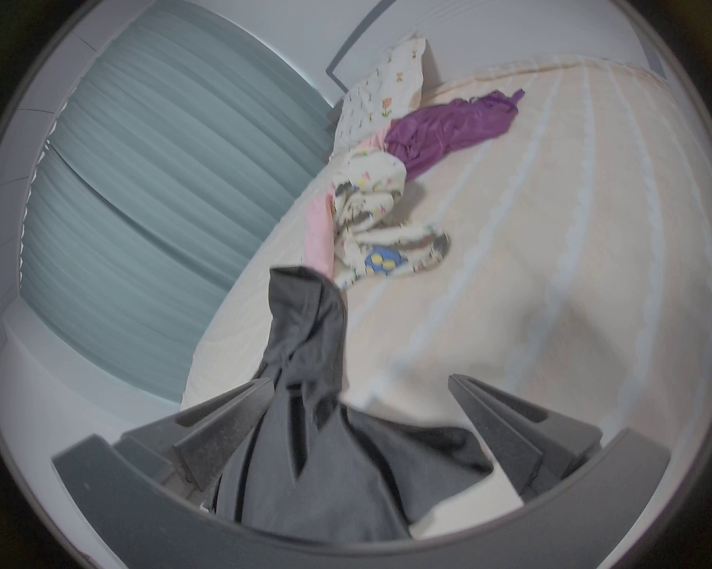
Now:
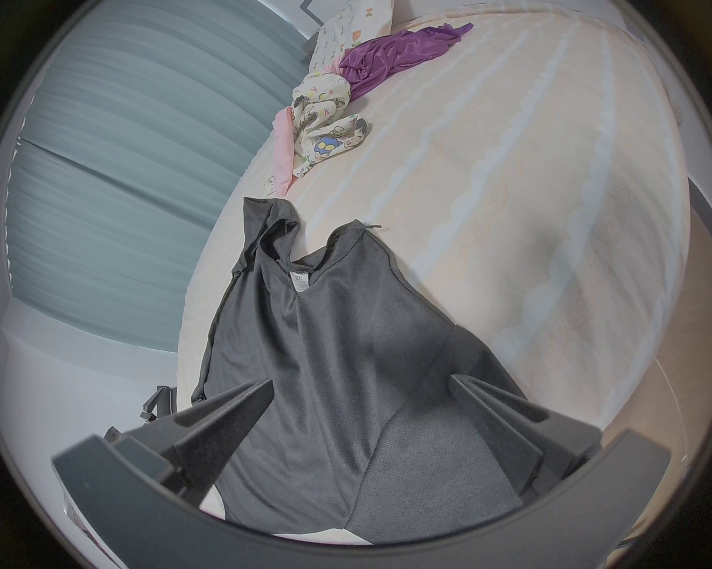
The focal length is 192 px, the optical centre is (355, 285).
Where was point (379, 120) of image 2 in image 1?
[458, 232]
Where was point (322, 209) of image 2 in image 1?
[387, 373]
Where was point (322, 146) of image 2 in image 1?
[377, 260]
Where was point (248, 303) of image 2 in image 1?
[271, 450]
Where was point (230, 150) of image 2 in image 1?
[253, 213]
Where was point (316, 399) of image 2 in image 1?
out of view
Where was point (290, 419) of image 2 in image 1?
out of view
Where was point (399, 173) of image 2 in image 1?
[521, 356]
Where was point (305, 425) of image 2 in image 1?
out of view
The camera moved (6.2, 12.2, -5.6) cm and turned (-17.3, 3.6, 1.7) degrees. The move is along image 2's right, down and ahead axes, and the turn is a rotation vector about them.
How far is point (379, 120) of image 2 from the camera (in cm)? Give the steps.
Match in image 1: (458, 232)
Lens distortion: too large to triangulate
Depth: about 22.3 cm
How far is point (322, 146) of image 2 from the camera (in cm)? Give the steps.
Match in image 1: (377, 260)
Lens distortion: too large to triangulate
Depth: about 25.5 cm
